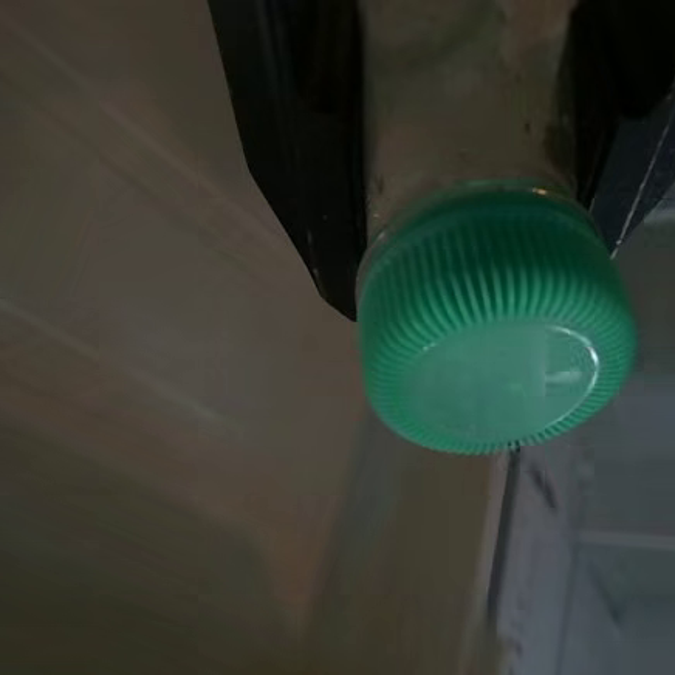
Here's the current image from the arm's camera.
Operator: Does the green cap near (494, 319) measure less than 0.01 metres from side to side?
Robot: No.
